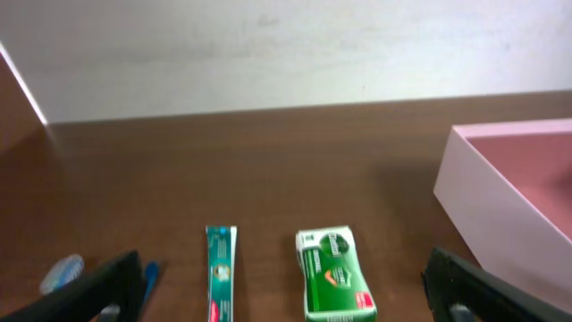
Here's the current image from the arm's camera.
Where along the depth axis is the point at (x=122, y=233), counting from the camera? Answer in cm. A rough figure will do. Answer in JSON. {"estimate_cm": 34}
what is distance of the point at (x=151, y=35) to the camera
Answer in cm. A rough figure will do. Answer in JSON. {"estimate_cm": 54}
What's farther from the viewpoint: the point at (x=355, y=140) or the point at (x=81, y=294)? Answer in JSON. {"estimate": "point at (x=355, y=140)"}
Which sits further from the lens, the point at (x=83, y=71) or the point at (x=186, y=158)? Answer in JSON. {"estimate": "point at (x=83, y=71)"}
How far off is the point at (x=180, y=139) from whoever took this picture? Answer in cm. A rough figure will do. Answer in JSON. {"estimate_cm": 53}
